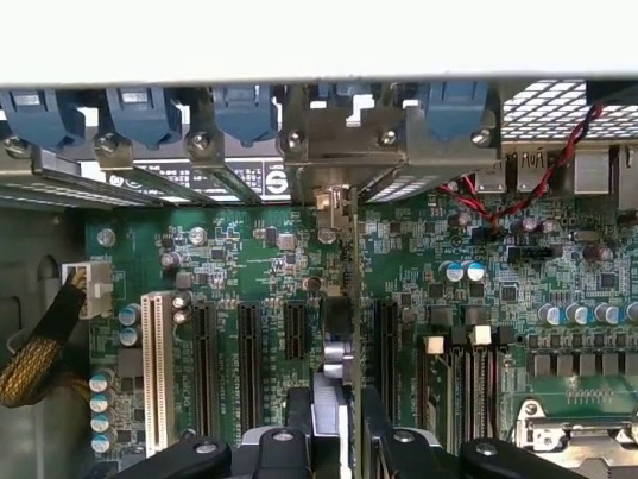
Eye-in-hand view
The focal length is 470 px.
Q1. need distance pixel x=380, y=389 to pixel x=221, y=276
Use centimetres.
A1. Close to 9 centimeters.

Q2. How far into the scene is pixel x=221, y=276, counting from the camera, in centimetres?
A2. About 21 centimeters from the camera.

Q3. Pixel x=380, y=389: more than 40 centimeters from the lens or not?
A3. No

